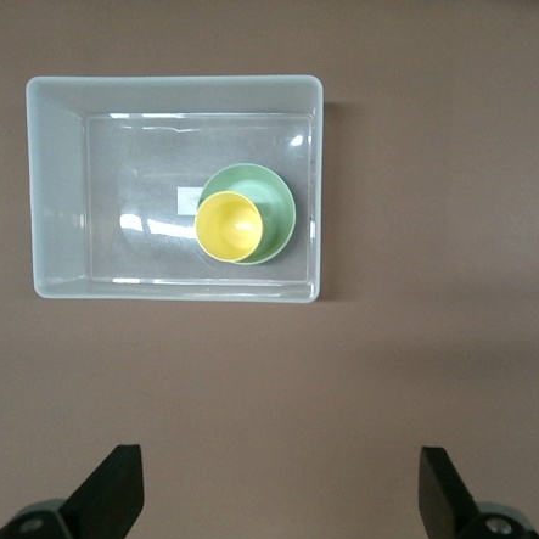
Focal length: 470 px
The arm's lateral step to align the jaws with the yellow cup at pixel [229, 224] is 84 millimeters left.
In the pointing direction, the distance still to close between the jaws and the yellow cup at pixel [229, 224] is 392 millimeters.
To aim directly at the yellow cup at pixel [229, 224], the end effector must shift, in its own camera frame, up.
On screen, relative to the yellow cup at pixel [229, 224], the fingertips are lower.
